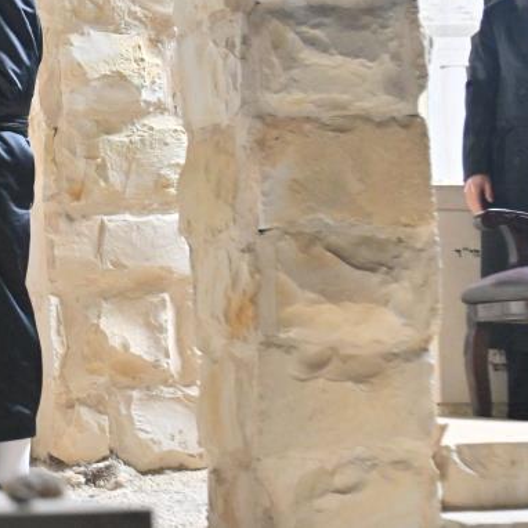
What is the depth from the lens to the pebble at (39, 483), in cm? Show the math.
Edges: (1, 487), (67, 482)
Actual size across the view ≈ 6.2 cm
Size in the image = √((67 − 1)² + (487 − 482)²) = 66 px
Focal length ≈ 2160 px
Depth = focal length × actual size ÷ size in the image = 2160 × 6.2 ÷ 66 = 202.9 cm
